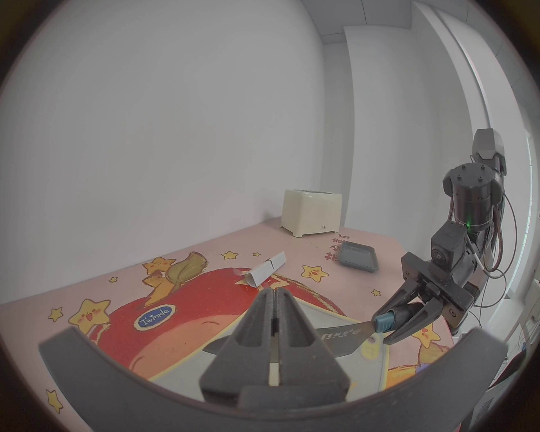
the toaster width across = 14 cm
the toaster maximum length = 22 cm
